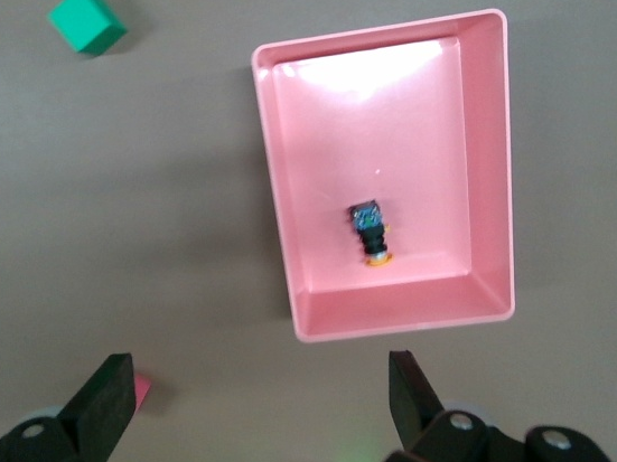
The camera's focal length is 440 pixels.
Relative to the pink bin located at (391,114), is the gripper on the left side?
=> yep
Compared with the green cube located at (84,20), which side is the pink bin located at (391,114) on in the image, left or right?
=> right
Considering only vertical motion in the image, which direction moves the gripper toward the pink bin located at (391,114)?
=> up
